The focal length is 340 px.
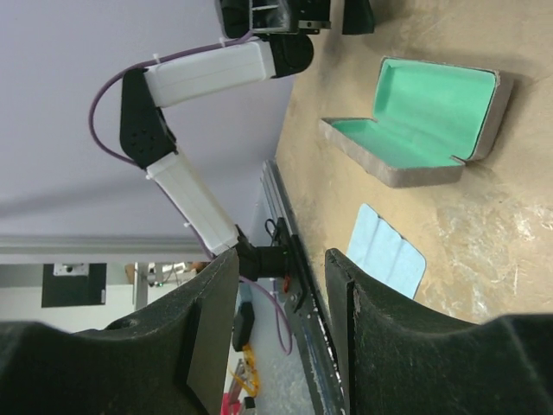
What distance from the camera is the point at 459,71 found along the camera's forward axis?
275 millimetres

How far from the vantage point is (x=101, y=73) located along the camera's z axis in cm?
63.8

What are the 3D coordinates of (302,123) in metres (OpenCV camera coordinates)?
(0.040, -0.171, 0.652)

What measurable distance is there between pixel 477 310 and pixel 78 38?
0.719 metres

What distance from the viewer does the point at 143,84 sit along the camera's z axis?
0.441 m

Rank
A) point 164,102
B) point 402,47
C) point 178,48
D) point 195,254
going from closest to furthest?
point 402,47, point 164,102, point 178,48, point 195,254

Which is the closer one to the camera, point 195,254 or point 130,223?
point 130,223

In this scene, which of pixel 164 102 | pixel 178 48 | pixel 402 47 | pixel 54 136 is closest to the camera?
pixel 402 47

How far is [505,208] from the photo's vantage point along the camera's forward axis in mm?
250

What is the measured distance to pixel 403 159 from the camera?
27.2 cm

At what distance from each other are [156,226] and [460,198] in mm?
824

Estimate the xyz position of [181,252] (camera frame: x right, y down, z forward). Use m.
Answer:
(-0.299, 0.121, 1.011)

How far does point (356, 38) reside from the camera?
1.527 ft

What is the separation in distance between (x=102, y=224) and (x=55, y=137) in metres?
0.269

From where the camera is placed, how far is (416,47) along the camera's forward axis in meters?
0.349

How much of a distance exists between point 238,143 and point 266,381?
0.578 meters

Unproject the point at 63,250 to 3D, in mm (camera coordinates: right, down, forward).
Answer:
(-590, 103, 906)

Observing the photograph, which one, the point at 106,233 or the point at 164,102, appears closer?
the point at 164,102

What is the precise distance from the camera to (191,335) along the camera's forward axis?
0.083 metres

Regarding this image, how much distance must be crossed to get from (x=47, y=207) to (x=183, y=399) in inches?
36.82

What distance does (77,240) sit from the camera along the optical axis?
92.0 centimetres

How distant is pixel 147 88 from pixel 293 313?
17.84 inches

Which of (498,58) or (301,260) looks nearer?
(498,58)
